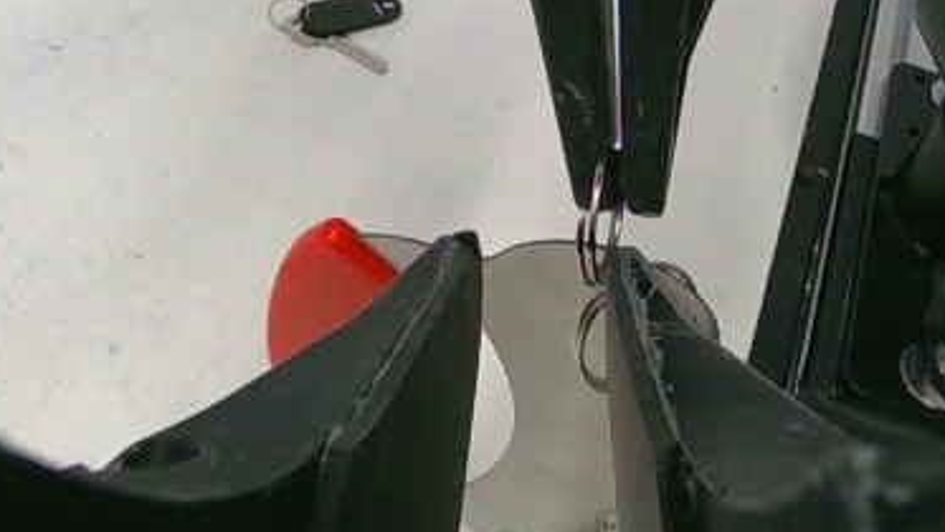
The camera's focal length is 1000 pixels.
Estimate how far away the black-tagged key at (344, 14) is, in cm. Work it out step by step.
Actual size ≈ 4.7 cm
Opposite edges: (303, 22), (402, 4)
Size in pixels = √((402 − 303)² + (22 − 4)²) = 101 px
Depth = focal length × actual size / size in pixels = 1000 × 4.7 / 101 = 46.5 cm
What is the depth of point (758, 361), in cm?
37.9
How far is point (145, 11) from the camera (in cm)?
43.9
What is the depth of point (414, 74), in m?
0.442
